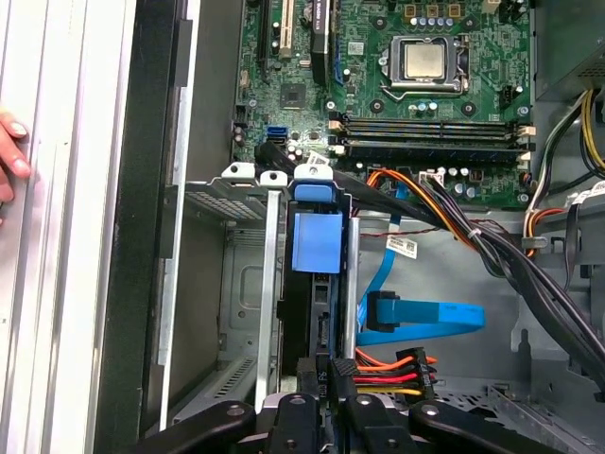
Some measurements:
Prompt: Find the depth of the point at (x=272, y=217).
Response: 17.2 centimeters

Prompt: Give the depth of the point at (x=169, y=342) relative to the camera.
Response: 15.7 centimeters

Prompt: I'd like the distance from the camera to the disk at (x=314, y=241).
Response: 16.8 centimeters

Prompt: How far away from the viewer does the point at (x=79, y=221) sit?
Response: 34.4 centimeters

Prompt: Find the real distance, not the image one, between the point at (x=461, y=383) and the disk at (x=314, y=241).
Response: 22.1 centimeters

